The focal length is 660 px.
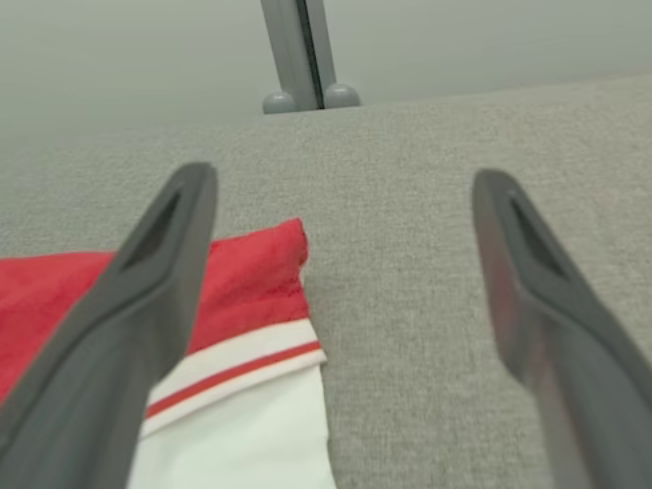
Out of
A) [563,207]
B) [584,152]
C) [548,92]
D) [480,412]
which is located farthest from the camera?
[548,92]

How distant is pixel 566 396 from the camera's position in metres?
0.074

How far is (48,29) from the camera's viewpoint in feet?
2.285

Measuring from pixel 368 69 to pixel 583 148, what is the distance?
0.397 m

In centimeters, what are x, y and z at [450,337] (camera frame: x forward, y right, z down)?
(24.6, 4.6, 3.4)

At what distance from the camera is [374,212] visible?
0.314 m

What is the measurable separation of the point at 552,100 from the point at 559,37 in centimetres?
29.6

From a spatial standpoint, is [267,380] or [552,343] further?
[267,380]

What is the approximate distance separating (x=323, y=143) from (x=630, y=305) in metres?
0.201

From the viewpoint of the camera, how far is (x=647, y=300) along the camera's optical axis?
0.800 feet

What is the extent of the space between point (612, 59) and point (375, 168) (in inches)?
17.01

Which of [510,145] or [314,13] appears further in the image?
[314,13]

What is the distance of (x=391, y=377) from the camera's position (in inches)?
9.35

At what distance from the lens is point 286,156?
0.376 metres

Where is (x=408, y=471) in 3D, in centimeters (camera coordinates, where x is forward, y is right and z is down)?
(21.1, 2.6, 6.9)

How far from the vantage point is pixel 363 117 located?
1.340 feet

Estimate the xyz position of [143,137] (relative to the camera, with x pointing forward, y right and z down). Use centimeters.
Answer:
(44.3, -12.4, -7.3)

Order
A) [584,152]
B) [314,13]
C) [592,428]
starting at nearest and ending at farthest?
[592,428] → [584,152] → [314,13]

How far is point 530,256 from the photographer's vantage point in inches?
3.42

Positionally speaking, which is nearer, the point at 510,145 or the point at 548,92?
the point at 510,145

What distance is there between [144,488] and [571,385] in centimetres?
17.3

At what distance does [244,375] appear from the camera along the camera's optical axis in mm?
230

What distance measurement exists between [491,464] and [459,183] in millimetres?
150
